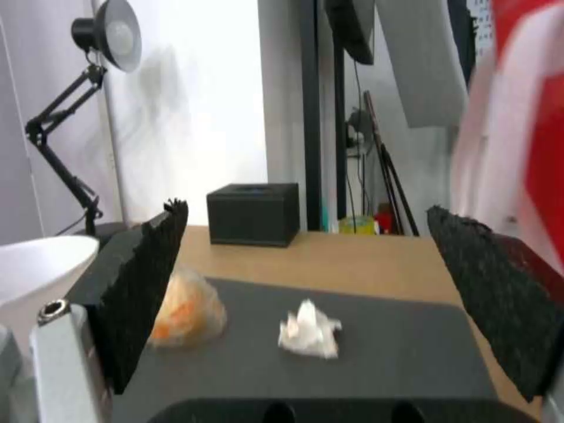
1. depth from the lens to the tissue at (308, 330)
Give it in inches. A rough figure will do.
13
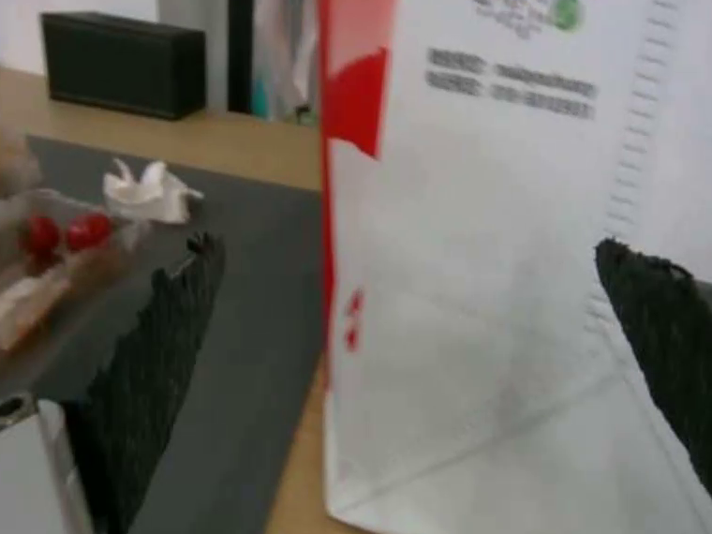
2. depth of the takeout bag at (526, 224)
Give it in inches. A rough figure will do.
6
